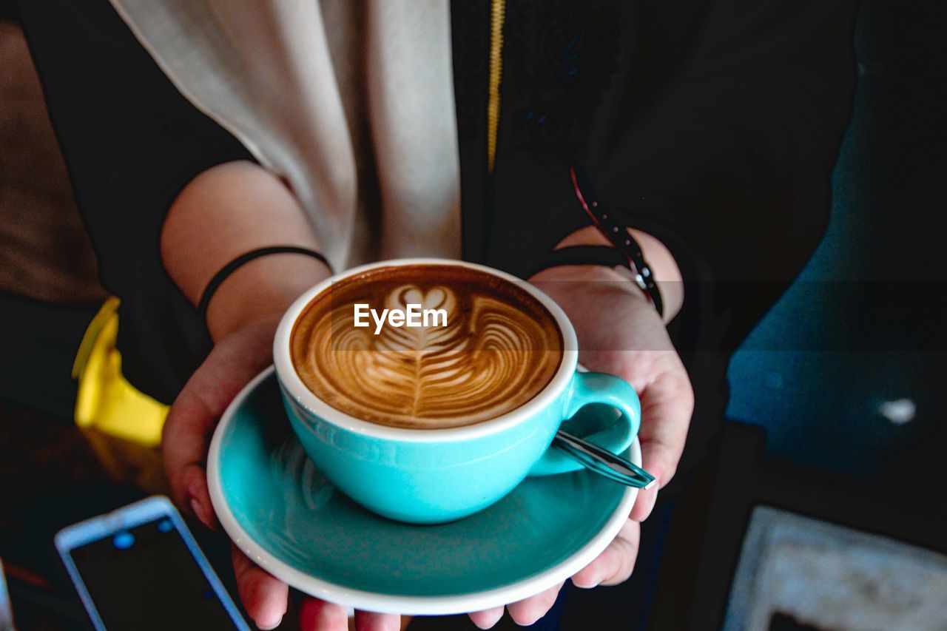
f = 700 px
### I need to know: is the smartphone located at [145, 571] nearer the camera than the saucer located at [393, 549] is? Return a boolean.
false

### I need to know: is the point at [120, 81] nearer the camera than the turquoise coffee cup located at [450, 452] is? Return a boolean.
false

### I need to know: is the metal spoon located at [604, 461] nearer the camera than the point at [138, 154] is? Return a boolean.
true

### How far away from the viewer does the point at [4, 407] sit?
approx. 46.8 cm

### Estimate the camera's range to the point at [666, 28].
approx. 43.2 cm

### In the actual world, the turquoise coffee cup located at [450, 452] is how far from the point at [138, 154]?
approx. 29.5 cm

